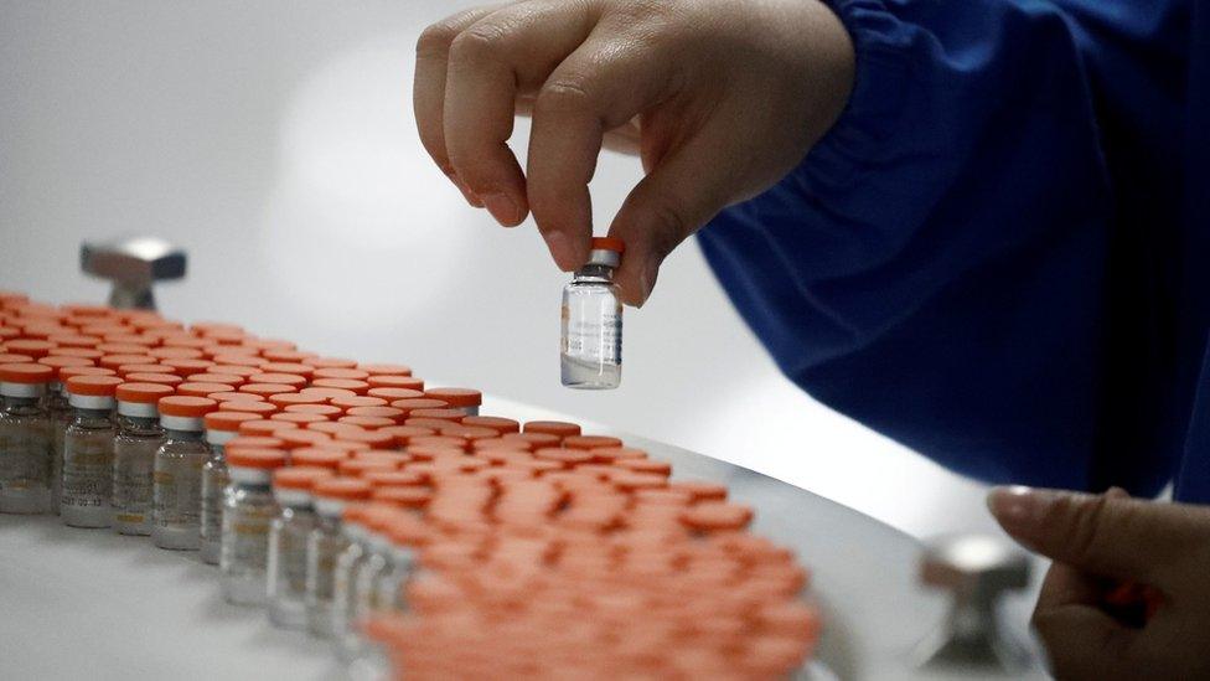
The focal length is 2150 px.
In terms of distance to the camera, between pixel (1161, 248) and the orange bottle cap seen at (717, 516) the larger belongs to pixel (1161, 248).
Given pixel (993, 304) and the upright vial seen at (291, 543), the farther one from the lens is pixel (993, 304).
In this image, the depth of pixel (367, 505) is roughly 46.8cm.
In this image, the depth of pixel (919, 421) is roughly 65.1cm.
The estimated distance from pixel (1161, 248) to the upright vial seen at (291, 543) is 27.4cm.
